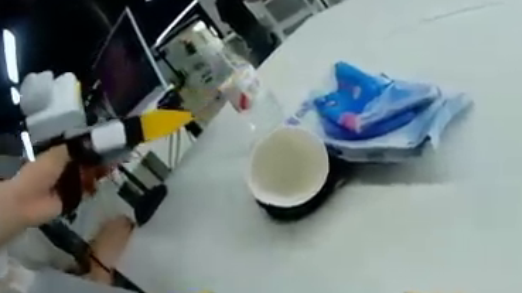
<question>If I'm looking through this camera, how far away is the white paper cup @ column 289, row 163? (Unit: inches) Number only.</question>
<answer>10.9</answer>
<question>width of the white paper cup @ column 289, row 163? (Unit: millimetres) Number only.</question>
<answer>73</answer>
